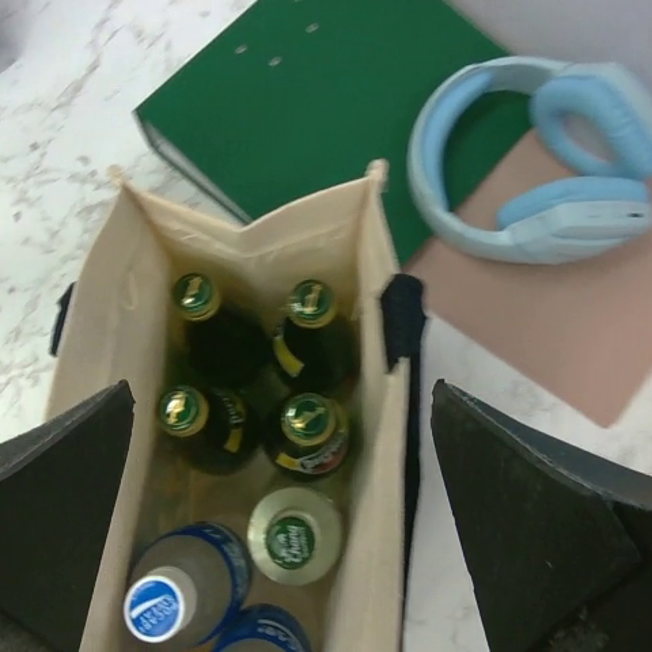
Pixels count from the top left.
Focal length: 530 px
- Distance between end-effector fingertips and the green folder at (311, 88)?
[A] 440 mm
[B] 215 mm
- A
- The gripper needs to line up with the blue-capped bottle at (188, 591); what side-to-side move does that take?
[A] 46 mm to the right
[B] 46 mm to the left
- B
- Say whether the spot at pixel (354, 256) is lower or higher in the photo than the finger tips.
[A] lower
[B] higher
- B
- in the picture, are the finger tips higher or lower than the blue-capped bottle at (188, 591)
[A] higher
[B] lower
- A
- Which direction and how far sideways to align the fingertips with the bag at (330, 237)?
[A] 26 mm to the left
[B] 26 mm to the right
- B
